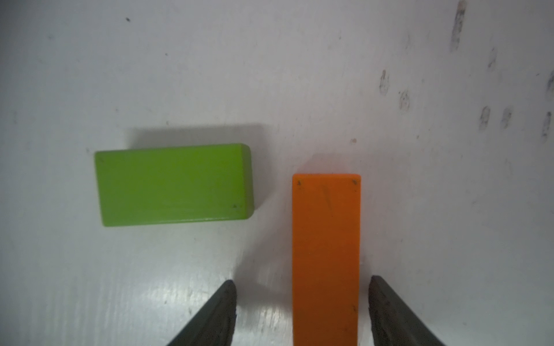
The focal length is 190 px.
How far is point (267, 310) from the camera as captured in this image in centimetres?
9.5

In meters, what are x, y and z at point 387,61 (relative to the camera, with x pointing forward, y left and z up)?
(0.091, -0.048, 0.051)

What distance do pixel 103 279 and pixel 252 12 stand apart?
0.136m

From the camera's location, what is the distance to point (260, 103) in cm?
9.0

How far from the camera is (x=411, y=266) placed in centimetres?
9.6

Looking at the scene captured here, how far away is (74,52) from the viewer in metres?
0.087

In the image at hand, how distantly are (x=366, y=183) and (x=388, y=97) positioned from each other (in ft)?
0.129

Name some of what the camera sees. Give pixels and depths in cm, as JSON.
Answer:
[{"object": "short green block", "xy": [174, 184], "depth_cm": 7.8}, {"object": "orange block", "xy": [326, 255], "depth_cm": 7.9}, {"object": "white table", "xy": [179, 74], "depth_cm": 8.9}]

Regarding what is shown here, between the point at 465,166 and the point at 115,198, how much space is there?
6.18 inches

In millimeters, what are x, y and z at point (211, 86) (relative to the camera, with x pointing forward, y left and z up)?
(89, 34, 39)

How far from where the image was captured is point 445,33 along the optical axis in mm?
91

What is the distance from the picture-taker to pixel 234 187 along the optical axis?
0.078 meters

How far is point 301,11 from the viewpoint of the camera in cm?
8.9

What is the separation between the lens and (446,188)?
0.094m

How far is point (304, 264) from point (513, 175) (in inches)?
4.33
